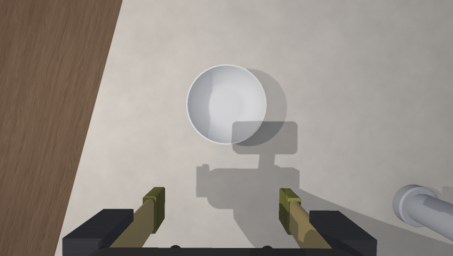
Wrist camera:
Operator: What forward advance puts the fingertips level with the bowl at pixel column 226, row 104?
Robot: The bowl: 27.5 centimetres.
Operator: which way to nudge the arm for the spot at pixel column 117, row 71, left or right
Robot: Pretty sure it's left.
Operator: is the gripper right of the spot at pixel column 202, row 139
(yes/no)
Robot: yes
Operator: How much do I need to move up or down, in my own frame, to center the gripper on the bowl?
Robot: It's 10.5 centimetres up.
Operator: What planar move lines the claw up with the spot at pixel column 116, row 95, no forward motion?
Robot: 23.5 centimetres to the left and 12.4 centimetres up should do it.
